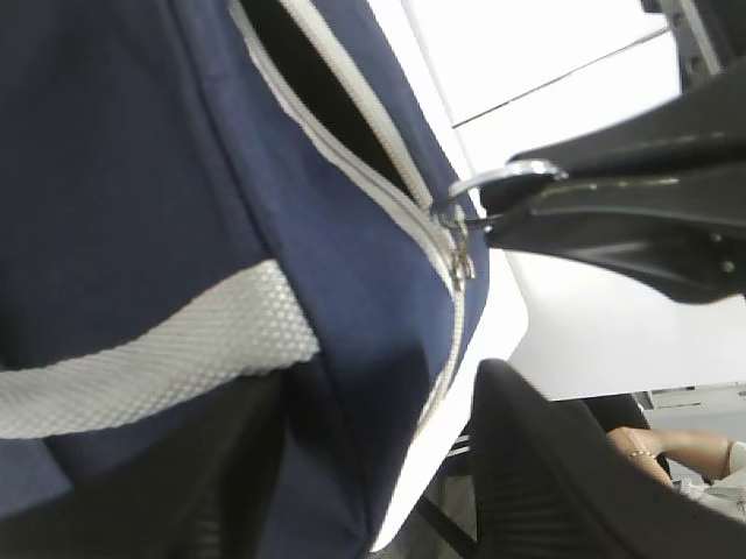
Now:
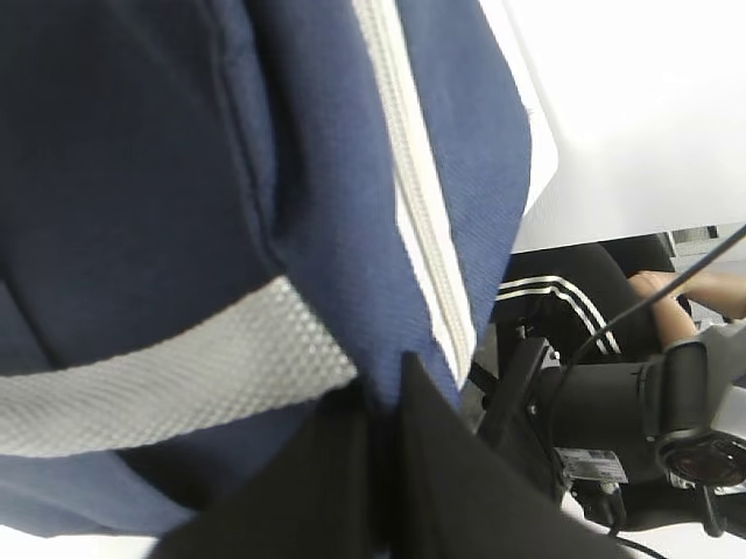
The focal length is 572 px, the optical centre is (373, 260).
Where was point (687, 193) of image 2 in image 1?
[652, 354]
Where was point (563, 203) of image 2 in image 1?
[537, 357]
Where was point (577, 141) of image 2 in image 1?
[547, 300]
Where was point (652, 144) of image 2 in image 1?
[616, 307]
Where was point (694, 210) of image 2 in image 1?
[660, 370]
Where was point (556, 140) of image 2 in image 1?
[528, 298]
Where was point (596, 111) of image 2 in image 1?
[563, 274]
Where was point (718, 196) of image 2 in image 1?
[681, 358]
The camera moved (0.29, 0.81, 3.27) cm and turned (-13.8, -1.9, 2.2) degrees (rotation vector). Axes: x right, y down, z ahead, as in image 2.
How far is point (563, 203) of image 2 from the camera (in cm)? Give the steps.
Same point in image 1: (537, 357)
Lens distortion: small
Without the rotation = (537, 357) rotated by (13.8, 1.9, -2.2) degrees = (557, 212)
Parallax in y = 212 − 203 = 9 px, too small to triangulate
Depth by eye ≈ 76.5 cm
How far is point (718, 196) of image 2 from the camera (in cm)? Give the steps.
Same point in image 1: (681, 358)
Lens distortion: small
Without the rotation = (681, 358) rotated by (13.8, 1.9, -2.2) degrees = (704, 207)
Parallax in x = 704 − 718 = -14 px
Pixels from centre = 704 − 373 = 331 px
Depth = (focal length × move right − pixels from centre × move ahead) ÷ parallax = (572 × 0.29 − 331 × 3.27) ÷ (-14) = (165.88 − 1082.37) ÷ (-14) = -916.49 ÷ (-14) = 65.5 cm
